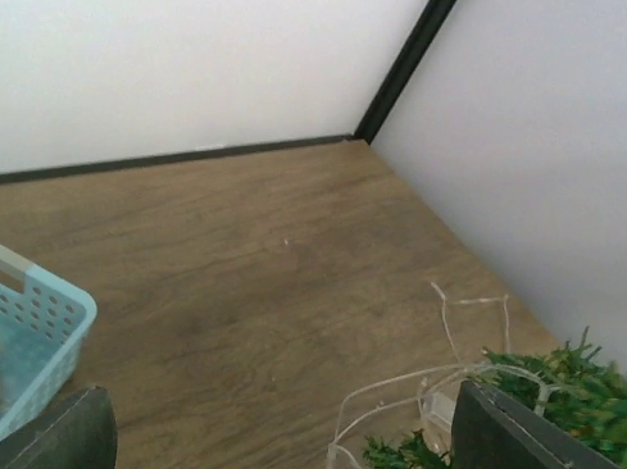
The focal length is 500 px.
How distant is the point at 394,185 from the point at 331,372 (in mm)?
402

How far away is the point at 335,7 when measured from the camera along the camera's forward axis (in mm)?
685

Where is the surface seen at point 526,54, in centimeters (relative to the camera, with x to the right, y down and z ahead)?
(30.5, -25.9, 73.6)

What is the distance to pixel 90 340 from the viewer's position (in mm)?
441

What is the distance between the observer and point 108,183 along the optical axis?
1.914 ft

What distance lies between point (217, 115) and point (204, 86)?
61 millimetres

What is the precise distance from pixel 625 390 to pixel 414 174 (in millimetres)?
767

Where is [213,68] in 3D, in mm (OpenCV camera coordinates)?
(-128, -213, 636)

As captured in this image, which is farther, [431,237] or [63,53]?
[431,237]

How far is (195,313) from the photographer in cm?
50.9

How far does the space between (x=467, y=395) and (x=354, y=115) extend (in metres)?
0.864

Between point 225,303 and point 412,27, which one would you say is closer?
point 225,303

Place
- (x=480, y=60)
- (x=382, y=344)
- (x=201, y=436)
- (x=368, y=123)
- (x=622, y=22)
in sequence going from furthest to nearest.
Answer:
(x=368, y=123) → (x=480, y=60) → (x=622, y=22) → (x=382, y=344) → (x=201, y=436)

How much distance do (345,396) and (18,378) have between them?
0.988ft

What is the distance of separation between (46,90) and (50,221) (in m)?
0.140

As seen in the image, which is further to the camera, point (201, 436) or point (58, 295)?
point (201, 436)

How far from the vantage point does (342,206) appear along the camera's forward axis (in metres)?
0.741

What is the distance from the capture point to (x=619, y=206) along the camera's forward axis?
690 mm

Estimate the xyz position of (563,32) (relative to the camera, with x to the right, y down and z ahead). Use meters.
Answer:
(0.339, -0.274, 0.697)

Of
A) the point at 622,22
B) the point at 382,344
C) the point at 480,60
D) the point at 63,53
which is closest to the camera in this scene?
the point at 63,53

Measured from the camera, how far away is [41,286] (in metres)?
0.369

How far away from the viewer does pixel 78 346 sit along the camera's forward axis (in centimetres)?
36.7

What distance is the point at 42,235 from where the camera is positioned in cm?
49.7
